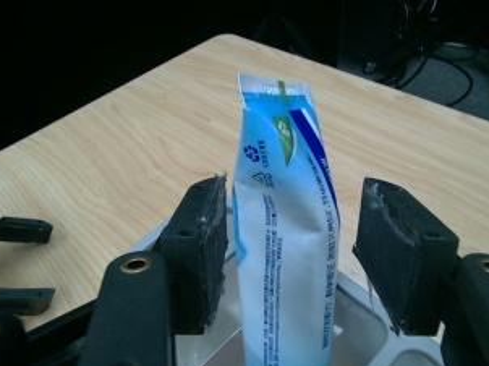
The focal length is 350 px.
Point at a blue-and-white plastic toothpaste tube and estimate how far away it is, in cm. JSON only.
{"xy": [284, 191], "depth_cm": 11.9}
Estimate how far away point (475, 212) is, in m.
0.29
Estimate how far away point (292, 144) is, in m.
0.12
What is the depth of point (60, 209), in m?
0.35
